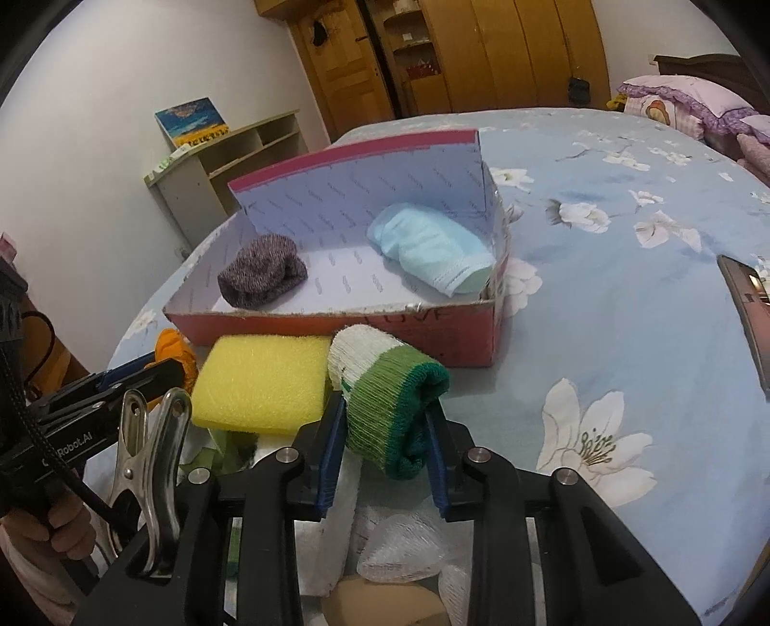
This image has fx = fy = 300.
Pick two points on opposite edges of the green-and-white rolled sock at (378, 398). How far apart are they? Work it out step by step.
Actual size ~ 4.7 cm
Edge pixels: (360, 455), (398, 339)
Size in pixels = sqrt((398 - 360)**2 + (455 - 339)**2) = 122 px
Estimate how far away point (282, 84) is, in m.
2.04
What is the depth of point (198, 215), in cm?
120.7
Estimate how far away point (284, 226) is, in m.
0.32
